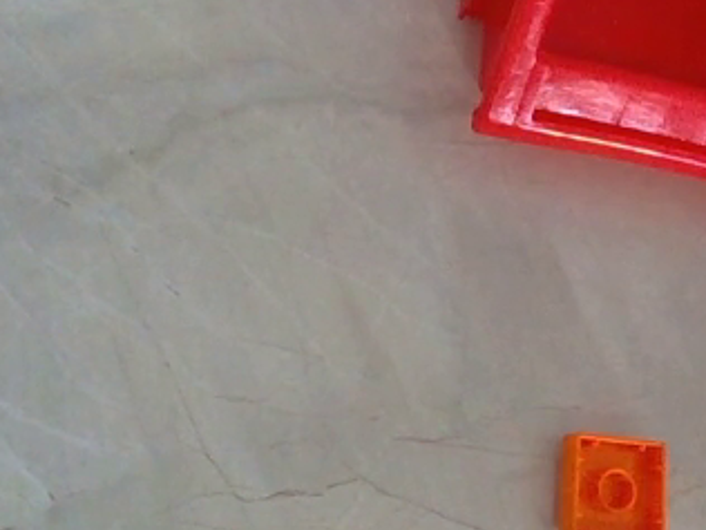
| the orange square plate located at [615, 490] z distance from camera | 265 millimetres |
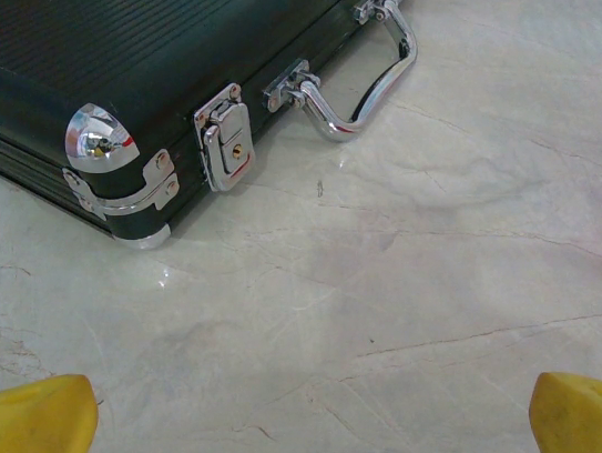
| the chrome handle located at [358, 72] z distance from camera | 259 millimetres |
